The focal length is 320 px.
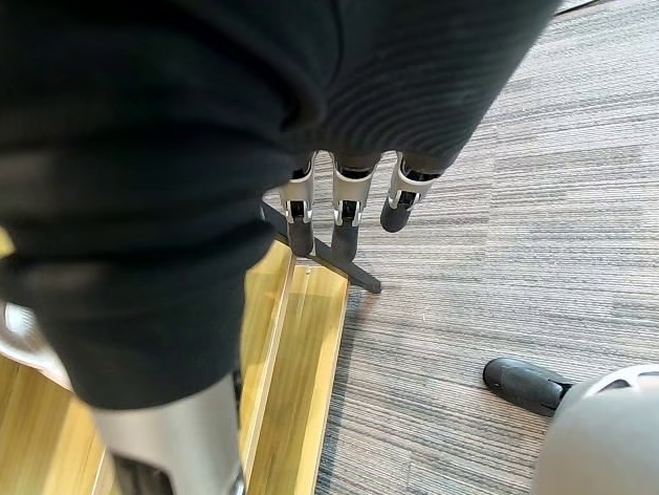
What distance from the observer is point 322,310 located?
22.43 inches

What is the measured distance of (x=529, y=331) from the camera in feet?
1.648

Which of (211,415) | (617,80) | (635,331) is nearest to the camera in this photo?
(211,415)

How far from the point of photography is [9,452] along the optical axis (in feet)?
1.019

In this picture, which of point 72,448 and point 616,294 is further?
point 616,294

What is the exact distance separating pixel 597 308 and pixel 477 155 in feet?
1.083

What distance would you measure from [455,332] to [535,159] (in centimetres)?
33.8

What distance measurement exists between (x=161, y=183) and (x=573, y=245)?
622mm

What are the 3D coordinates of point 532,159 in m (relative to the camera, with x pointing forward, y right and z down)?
(0.580, 0.361, -0.155)

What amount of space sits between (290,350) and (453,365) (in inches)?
11.28

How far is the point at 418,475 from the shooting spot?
51.2 cm

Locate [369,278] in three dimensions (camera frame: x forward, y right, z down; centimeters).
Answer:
(60.0, 7.5, 6.0)

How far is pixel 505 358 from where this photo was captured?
0.506 m

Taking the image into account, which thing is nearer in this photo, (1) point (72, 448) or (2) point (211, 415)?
(2) point (211, 415)

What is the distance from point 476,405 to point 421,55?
1.905ft

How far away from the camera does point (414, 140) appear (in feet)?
0.241

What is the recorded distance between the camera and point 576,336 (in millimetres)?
473

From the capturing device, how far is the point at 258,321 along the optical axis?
0.402 metres

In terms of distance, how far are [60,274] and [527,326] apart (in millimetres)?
594

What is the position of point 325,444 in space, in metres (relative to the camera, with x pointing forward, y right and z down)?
(0.601, -0.008, 0.385)

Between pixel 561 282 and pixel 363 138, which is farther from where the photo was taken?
pixel 561 282

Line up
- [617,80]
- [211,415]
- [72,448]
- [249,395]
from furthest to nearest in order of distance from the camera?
[617,80], [249,395], [72,448], [211,415]

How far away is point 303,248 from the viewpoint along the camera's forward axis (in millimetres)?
159
